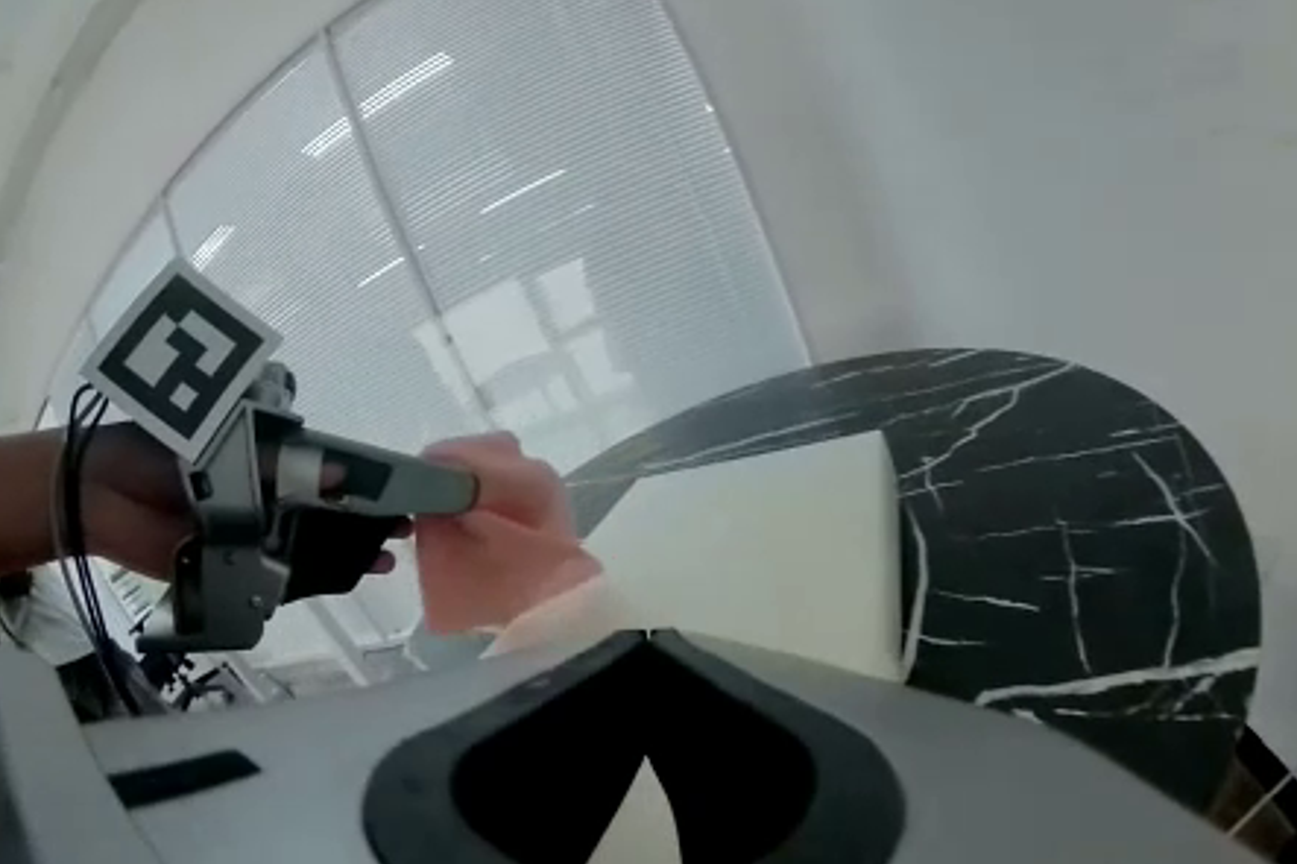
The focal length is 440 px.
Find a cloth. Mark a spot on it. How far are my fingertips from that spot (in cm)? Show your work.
Where the fingertips would meet: pixel (626, 619), depth ≈ 10.7 cm
Cloth: pixel (493, 560), depth ≈ 24.5 cm
Ahead = object depth - fingertip depth = 24.5 - 10.7 = 13.8 cm
Right of the fingertips ≈ -8.8 cm
Down from the fingertips ≈ 3.5 cm
Distance = √(ahead² + right² + down²) = √(13.8² + (-8.8)² + 3.5²) = 16.7 cm
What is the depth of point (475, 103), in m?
1.202
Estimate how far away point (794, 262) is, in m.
1.284
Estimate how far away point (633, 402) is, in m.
1.445
